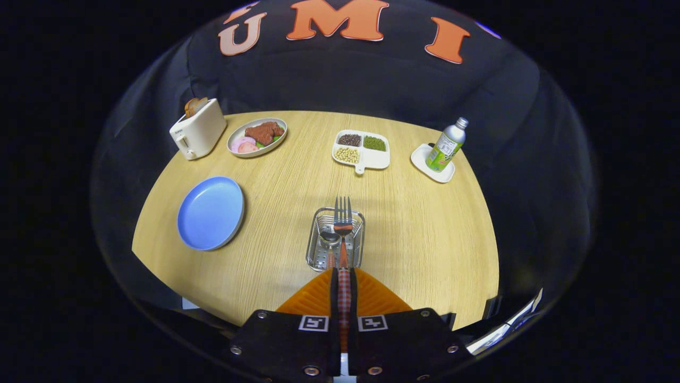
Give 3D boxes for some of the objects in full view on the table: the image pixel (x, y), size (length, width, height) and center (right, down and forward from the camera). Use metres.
plate of food: [360, 150], [0.172, 0.149, 0.017], [0.056, -0.125, 0.444] m

